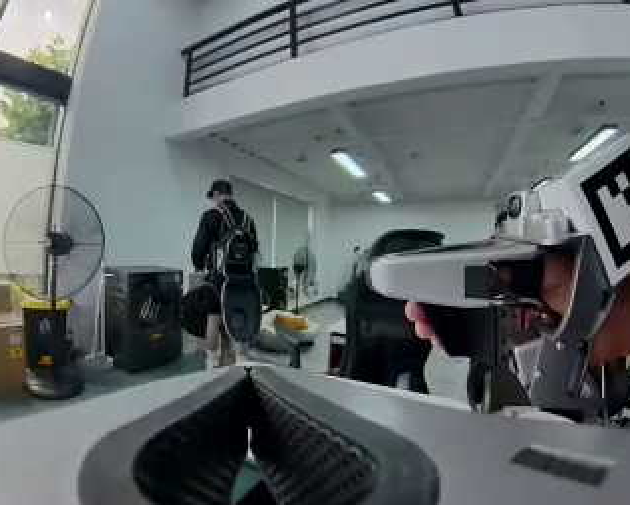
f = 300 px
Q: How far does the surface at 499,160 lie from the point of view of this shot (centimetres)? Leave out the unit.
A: 465.4
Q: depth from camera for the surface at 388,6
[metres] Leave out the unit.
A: 2.388
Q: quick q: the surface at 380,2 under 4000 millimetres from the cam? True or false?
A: true
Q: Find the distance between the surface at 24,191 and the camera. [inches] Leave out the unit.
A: 77.5
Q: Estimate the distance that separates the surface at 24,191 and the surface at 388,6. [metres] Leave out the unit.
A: 3.983
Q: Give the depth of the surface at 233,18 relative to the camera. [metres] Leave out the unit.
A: 3.172
